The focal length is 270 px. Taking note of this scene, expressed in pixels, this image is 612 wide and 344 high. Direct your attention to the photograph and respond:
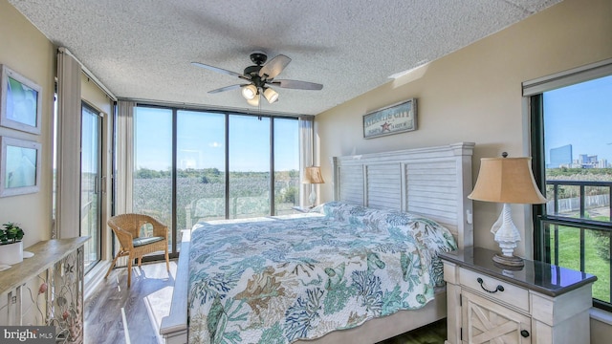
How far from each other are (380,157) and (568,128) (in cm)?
172

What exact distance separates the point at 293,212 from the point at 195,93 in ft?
8.96

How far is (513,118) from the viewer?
213 cm

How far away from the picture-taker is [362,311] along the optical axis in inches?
73.5

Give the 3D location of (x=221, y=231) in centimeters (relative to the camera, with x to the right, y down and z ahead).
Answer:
(-87, 62, 275)

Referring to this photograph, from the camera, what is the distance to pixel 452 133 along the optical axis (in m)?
2.64

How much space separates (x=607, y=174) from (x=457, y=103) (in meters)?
1.20

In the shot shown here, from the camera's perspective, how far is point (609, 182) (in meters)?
1.72

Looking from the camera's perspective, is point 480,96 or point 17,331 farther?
point 480,96

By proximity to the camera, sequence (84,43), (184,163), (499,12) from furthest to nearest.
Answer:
(184,163)
(84,43)
(499,12)

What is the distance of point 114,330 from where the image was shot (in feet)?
7.85

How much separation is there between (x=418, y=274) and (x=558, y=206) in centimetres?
113

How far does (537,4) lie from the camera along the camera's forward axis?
1.87m

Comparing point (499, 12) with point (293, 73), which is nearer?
point (499, 12)

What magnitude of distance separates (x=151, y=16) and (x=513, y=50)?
281 centimetres

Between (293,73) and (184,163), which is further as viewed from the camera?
(184,163)

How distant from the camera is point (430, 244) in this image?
2.23m

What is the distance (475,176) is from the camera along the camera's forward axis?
7.87ft

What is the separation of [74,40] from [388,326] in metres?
3.51

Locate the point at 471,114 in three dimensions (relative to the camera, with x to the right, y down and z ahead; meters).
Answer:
(1.53, -0.53, 2.45)

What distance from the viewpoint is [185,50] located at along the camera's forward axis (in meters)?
2.48

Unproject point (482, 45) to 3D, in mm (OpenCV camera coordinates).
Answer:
(1553, -1115, 2342)

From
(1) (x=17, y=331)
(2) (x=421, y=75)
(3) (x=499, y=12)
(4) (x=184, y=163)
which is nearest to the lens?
(1) (x=17, y=331)
